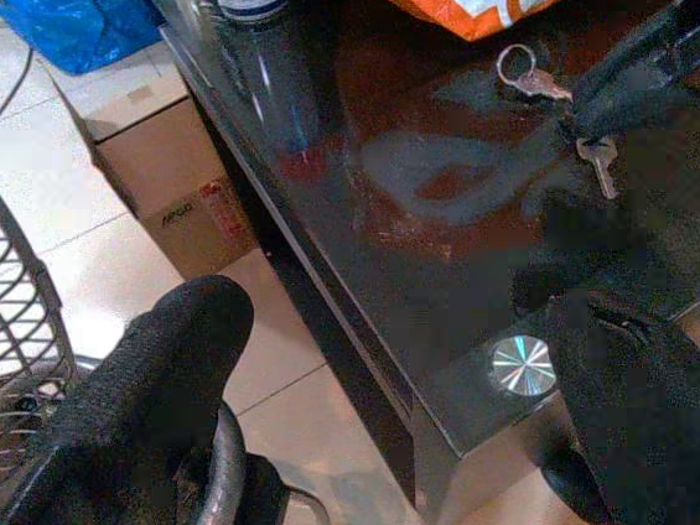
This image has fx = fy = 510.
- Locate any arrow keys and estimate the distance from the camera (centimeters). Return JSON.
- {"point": null, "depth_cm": null}
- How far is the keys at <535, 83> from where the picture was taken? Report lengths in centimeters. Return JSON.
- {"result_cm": 30.2}
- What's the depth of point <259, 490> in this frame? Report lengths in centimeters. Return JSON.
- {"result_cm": 35.3}
